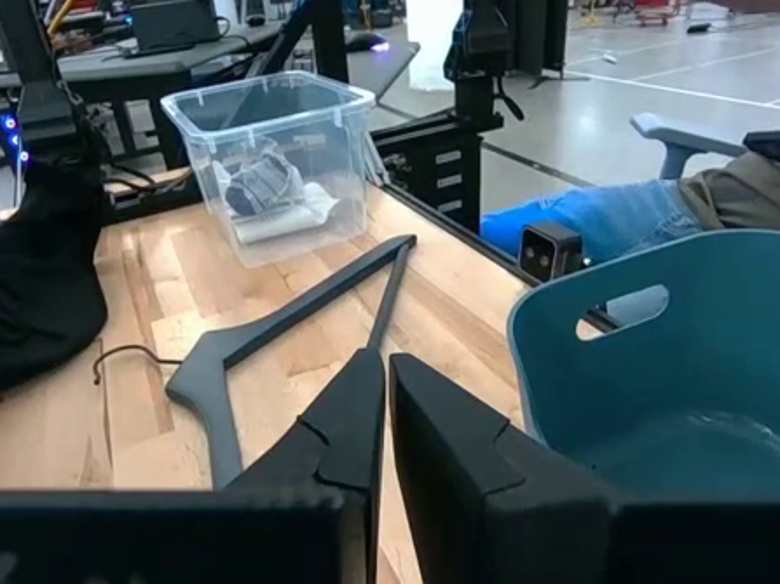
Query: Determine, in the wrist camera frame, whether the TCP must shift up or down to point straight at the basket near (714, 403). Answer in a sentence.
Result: Judging by the wrist camera, the tool tip reaches alignment with the basket near (714, 403) by moving down.
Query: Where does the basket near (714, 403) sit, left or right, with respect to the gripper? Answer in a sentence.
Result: The basket near (714, 403) is positioned to the gripper's right.
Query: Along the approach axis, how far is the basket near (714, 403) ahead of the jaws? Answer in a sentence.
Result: The basket near (714, 403) lies ahead of the gripper tips, along the gripper axis, by 20.9 cm.
